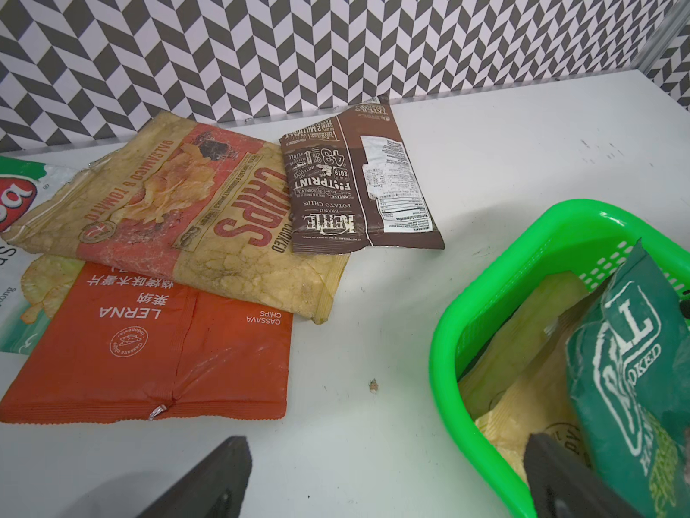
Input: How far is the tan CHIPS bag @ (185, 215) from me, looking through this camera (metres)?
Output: approx. 0.300 metres
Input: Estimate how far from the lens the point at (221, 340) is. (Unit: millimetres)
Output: approx. 256 millimetres
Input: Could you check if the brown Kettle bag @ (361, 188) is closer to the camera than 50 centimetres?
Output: yep
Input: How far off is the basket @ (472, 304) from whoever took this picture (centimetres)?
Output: approx. 20.5 centimetres
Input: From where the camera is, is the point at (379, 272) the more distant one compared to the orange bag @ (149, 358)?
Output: yep
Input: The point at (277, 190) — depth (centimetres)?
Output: approx. 32.8 centimetres
